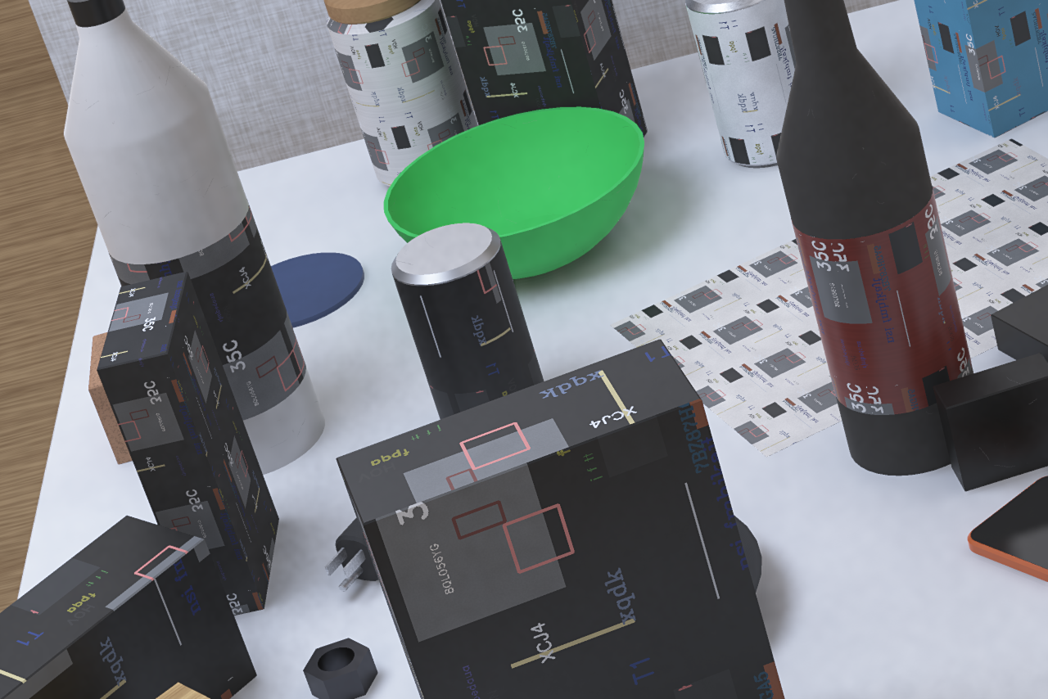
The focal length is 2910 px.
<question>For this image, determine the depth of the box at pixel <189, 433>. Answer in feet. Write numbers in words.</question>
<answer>Five feet.</answer>
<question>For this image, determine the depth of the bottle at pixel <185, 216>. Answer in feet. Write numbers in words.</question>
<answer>Six feet.</answer>
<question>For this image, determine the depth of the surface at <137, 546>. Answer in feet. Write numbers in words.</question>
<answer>Five feet.</answer>
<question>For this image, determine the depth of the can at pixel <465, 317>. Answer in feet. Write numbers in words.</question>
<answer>Five feet.</answer>
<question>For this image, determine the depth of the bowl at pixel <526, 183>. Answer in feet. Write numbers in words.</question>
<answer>Six feet.</answer>
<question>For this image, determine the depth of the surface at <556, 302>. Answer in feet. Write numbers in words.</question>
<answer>Six feet.</answer>
